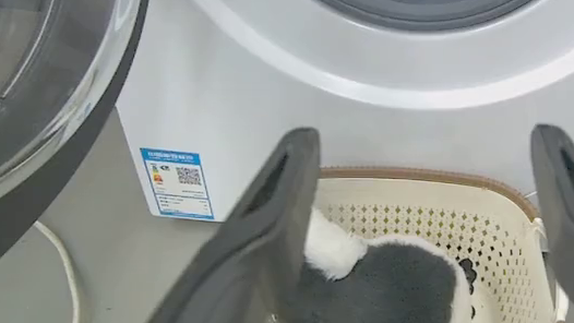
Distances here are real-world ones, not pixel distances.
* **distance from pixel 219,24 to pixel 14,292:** 41.5 cm
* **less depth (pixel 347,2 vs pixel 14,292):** pixel 347,2
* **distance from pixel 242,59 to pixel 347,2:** 11.9 cm
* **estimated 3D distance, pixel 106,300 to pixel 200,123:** 23.7 cm
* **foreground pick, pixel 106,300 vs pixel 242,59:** pixel 242,59
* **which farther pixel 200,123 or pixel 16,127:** pixel 200,123
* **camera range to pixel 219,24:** 52.9 cm
